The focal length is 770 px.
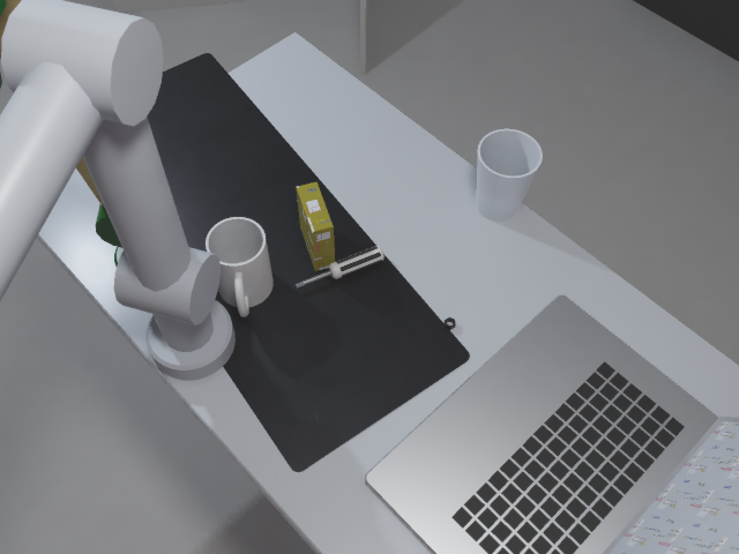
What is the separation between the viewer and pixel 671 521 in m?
0.768

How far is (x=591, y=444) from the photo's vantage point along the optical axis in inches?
33.68

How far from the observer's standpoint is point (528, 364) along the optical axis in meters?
0.907

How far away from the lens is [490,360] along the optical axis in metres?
0.909

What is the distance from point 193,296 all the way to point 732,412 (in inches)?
24.44

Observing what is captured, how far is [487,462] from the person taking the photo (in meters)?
0.843

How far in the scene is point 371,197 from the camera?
1051mm

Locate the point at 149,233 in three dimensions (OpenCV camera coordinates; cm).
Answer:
(-19.7, -3.9, 69.0)

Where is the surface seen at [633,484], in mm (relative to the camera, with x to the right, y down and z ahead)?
(283, 223, 832)

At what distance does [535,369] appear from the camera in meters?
0.903

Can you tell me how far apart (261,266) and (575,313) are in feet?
1.262

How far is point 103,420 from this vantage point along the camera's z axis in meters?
1.605

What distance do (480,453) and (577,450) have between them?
4.20 inches

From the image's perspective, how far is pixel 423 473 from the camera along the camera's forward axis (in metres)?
0.835

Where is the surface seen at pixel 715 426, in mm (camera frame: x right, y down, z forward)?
(385, 167, 864)

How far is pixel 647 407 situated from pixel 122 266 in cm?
59.4
